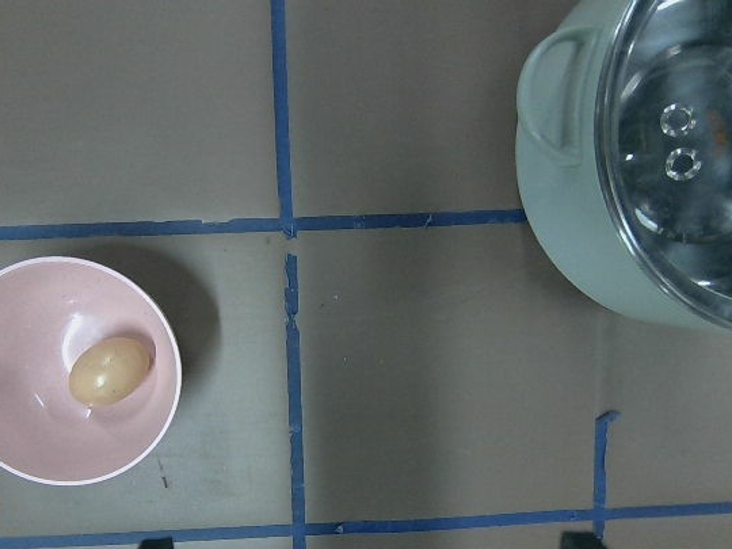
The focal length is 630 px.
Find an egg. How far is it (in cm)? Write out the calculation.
Location: (110, 370)
Opposite edges: (74, 395), (150, 344)
Apparent size = √((150 - 74)² + (395 - 344)²) = 92 px
Real size ≈ 6.3 cm
Depth = focal length × real size / apparent size = 630 × 6.3 / 92 = 43.1 cm
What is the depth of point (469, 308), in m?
0.474
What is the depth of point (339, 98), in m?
0.449
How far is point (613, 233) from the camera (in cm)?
34.3
